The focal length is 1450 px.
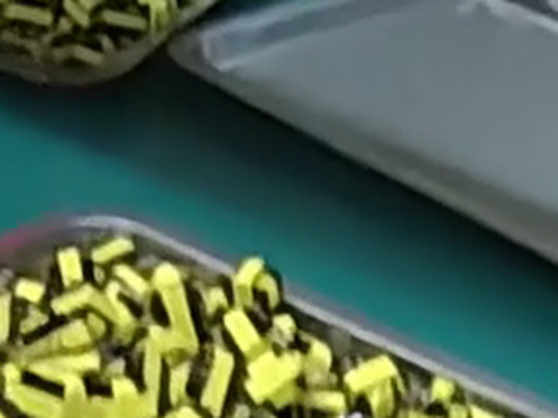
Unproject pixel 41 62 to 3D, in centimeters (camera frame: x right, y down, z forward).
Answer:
(-12.9, -7.9, 80.9)

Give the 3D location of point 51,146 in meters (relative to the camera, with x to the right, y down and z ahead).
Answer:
(-0.120, -0.033, 0.781)

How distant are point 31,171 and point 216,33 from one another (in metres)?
0.148

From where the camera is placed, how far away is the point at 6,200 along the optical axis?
2.477 feet

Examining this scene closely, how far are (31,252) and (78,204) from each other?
12.4 centimetres

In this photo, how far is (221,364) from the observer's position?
0.492 metres

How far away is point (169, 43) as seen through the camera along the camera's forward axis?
826 millimetres

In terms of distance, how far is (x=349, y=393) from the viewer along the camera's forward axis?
20.02 inches

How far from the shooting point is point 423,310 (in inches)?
26.22

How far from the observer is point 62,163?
2.536 ft

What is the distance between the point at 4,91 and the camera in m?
0.800

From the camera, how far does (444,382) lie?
0.545m

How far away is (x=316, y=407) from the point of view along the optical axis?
1.653ft

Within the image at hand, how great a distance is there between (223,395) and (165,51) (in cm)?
36.6

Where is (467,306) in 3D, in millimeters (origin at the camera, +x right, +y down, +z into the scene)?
(88, 45, 668)
